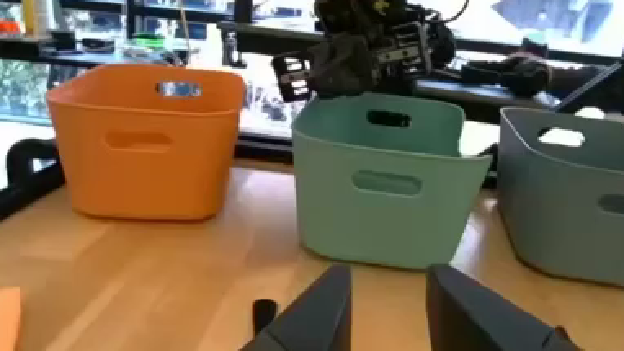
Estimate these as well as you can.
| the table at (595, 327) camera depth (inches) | 17 |
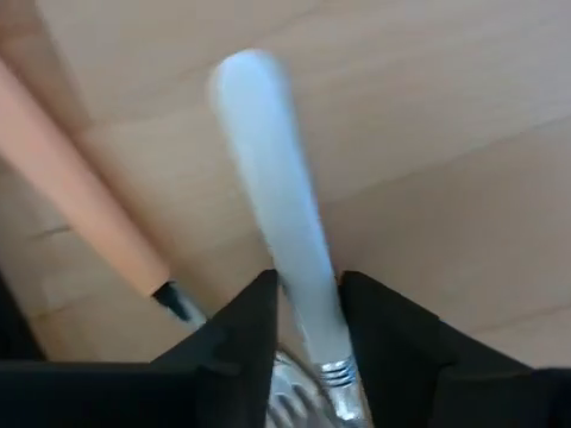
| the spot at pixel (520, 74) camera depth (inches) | 4 |
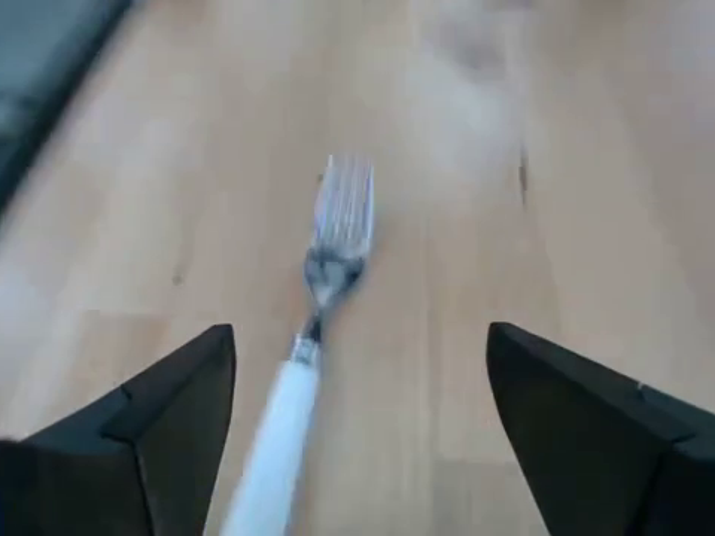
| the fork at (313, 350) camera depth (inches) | 7 |
